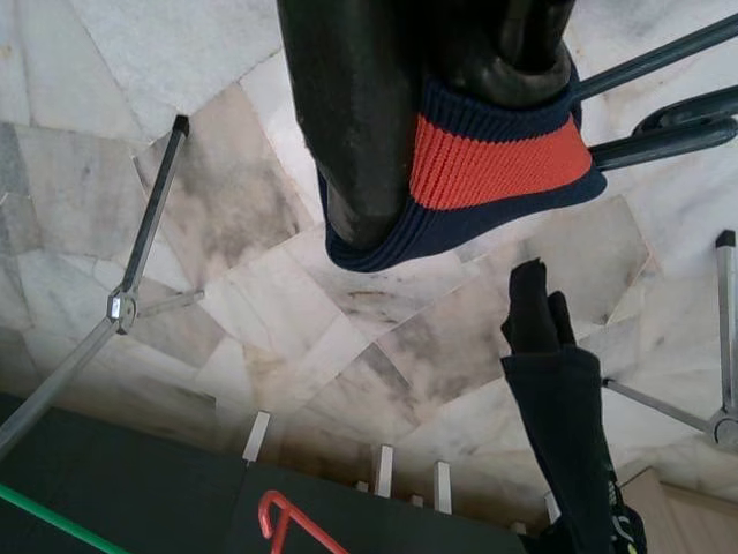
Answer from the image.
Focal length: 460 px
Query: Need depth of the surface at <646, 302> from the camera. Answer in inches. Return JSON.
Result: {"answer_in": 38.2}
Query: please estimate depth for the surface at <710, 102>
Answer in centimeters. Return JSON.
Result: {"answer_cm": 18.7}
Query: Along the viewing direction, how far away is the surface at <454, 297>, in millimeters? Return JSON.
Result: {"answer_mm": 1011}
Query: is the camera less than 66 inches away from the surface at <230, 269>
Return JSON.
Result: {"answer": true}
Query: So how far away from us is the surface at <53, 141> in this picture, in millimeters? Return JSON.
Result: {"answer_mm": 884}
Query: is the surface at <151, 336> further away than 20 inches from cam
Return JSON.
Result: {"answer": true}
